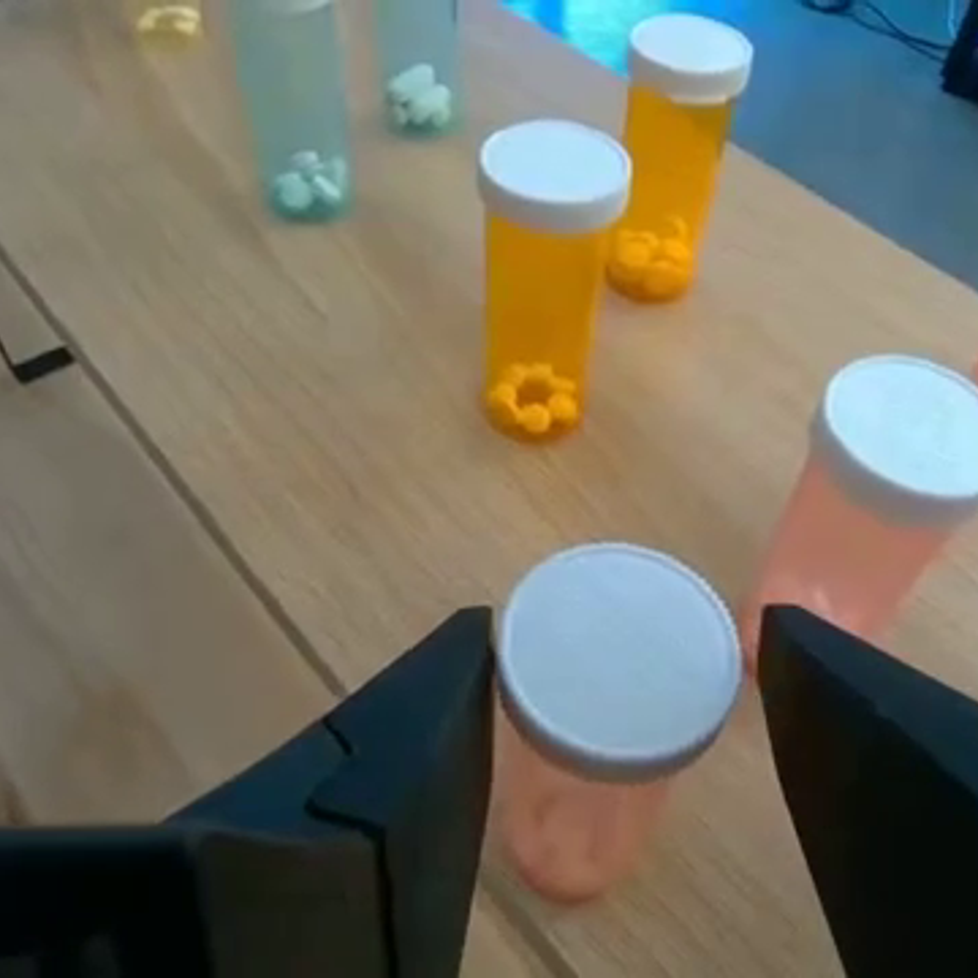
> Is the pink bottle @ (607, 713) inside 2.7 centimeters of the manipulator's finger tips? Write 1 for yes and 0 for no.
1
